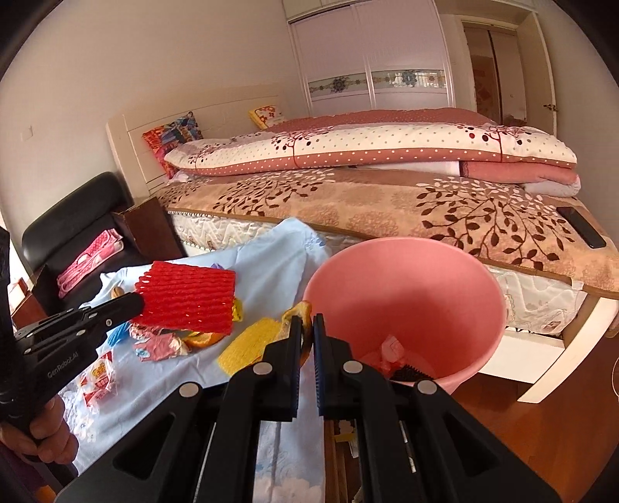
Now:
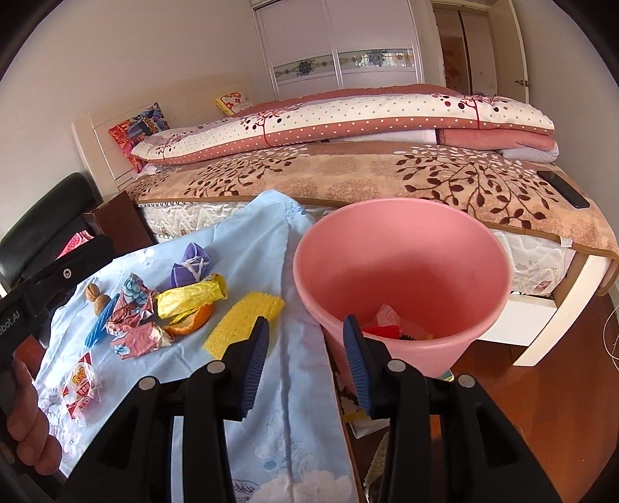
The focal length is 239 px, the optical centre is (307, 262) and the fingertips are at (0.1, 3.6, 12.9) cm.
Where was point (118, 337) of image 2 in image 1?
[140, 341]
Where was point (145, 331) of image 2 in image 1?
[166, 339]
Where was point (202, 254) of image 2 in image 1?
[224, 275]
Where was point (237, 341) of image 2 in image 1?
[246, 360]
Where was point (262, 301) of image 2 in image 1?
[273, 327]
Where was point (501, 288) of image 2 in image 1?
[498, 328]
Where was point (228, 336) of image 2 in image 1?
[239, 355]
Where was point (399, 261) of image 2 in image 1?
[408, 297]
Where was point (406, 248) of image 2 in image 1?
[415, 286]
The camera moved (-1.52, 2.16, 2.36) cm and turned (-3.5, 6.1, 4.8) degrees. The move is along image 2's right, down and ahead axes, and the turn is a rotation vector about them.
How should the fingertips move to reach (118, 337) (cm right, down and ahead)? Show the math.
In image 1: (140, 341)
Lens distortion: too large to triangulate
Depth ≈ 20.5 cm
Right of the camera ≈ -22.3 cm
Down from the camera ≈ 8.8 cm
Offset = (right, down, depth) - fingertips = (-22.3, 8.8, 20.5) - (0.1, 3.6, 12.9) = (-22.4, 5.2, 7.6) cm
Between the fingers? no
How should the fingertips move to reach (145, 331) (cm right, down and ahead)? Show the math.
In image 1: (166, 339)
Lens distortion: too large to triangulate
Depth ≈ 20.9 cm
Right of the camera ≈ -17.7 cm
Down from the camera ≈ 7.4 cm
Offset = (right, down, depth) - fingertips = (-17.7, 7.4, 20.9) - (0.1, 3.6, 12.9) = (-17.8, 3.8, 8.0) cm
Between the fingers? no
